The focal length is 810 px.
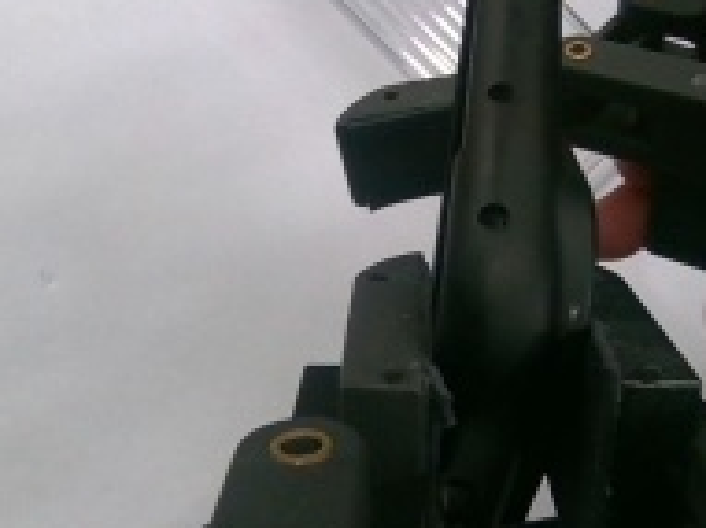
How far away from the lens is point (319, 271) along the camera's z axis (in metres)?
0.276

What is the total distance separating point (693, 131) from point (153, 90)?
19.9 cm

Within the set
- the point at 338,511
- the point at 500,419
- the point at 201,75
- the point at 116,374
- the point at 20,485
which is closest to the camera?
the point at 338,511

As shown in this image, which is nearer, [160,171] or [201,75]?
[160,171]

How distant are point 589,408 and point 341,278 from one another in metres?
0.198

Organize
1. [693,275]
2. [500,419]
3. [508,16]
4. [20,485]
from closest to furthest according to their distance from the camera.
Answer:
[500,419], [508,16], [20,485], [693,275]

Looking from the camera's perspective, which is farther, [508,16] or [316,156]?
[316,156]

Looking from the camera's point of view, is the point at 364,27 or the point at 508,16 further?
the point at 364,27

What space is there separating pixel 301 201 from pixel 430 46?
0.106m

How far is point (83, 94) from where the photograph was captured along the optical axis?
10.97 inches

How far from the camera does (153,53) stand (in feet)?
0.975

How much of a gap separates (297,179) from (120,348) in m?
0.091

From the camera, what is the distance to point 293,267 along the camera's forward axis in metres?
0.274

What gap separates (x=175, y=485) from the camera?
0.741ft

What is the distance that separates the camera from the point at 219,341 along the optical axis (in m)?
0.252

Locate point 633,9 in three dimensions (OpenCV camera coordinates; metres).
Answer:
(0.059, -0.054, 0.169)

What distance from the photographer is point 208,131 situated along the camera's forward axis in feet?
0.949

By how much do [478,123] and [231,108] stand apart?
0.689 ft

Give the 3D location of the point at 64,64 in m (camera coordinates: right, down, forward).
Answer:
(-0.097, -0.067, 0.282)

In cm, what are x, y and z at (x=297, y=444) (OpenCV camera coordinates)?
(-0.5, 1.7, 7.4)

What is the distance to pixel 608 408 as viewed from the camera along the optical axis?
0.077 metres

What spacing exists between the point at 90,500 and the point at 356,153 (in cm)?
12.5

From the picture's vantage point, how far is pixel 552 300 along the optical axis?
8.8 centimetres
